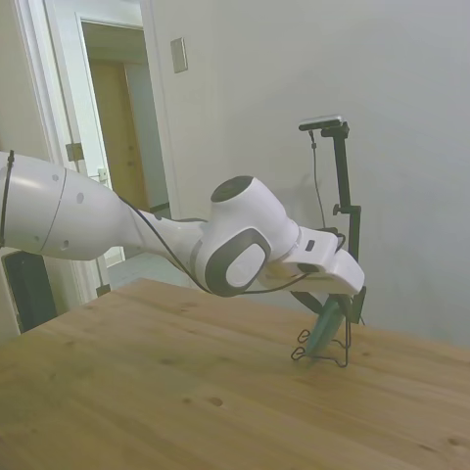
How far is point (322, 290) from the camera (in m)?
0.642
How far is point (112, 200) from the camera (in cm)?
46.0
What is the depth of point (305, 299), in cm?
71.9
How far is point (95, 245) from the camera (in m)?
0.451
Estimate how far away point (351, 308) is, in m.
0.685
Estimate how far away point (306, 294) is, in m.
0.724
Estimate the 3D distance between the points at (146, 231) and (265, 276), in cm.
24.8
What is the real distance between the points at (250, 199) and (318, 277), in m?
0.189
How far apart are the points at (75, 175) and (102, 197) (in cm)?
3.8
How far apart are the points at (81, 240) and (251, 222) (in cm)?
23.8
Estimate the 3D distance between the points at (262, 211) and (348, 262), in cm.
15.8
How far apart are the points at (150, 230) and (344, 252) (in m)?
0.300
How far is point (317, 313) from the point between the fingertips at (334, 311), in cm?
3.2
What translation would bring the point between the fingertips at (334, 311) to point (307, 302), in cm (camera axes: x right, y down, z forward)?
-5.0, -1.9, -0.1
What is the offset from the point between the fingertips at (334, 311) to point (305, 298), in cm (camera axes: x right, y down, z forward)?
-5.7, -2.7, -0.6
